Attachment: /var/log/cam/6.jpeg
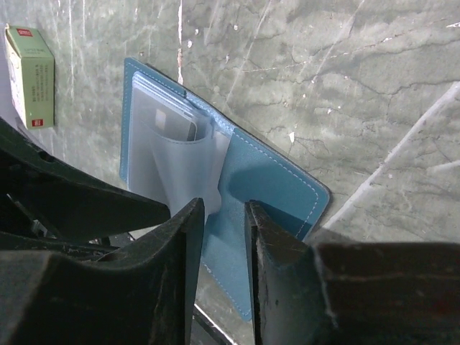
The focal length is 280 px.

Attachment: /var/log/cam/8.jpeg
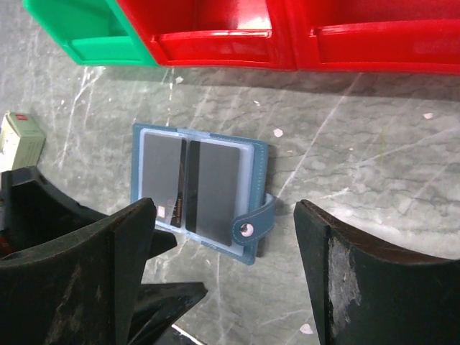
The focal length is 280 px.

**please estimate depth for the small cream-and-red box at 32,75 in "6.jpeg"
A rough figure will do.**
32 cm

